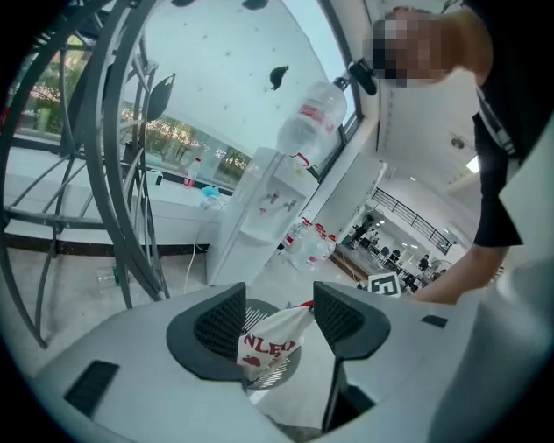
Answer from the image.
> Relative to the camera, is pixel x=201, y=298 nearer than pixel x=211, y=220?
yes
> Of the two, pixel x=229, y=333 and pixel x=328, y=141, which one is farther back?
Probably pixel x=328, y=141.
> Distance of pixel x=287, y=245 from camera < 200 cm?
yes
> Is it the case that pixel x=297, y=130 lies farther from the camera than pixel x=379, y=216?
no
> I need the actual distance from pixel x=379, y=216 to pixel x=229, y=333, not the on-screen one. (in centimetres)
Straight line: 763.1 cm.
